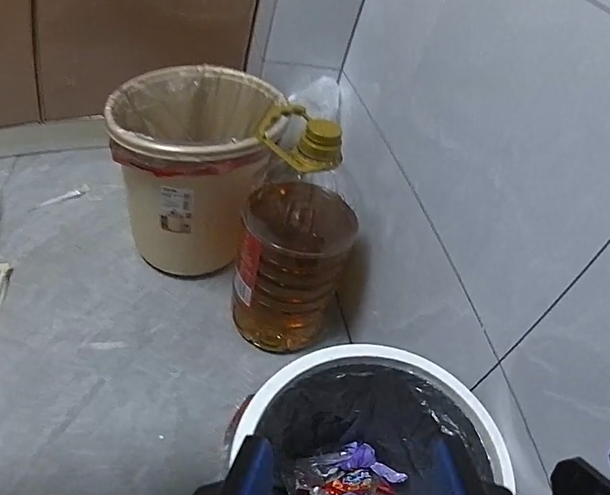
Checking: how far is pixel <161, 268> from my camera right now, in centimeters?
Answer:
That's 73.3 centimeters.
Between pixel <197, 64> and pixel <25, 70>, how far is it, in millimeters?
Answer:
It's about 374 millimeters.
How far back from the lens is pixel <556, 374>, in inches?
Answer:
It's about 11.8 inches away.
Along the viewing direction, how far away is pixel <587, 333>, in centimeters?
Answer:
27.4 centimeters.
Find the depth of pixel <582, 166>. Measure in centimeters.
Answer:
Estimated at 28.2 centimeters.
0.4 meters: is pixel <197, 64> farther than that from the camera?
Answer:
yes
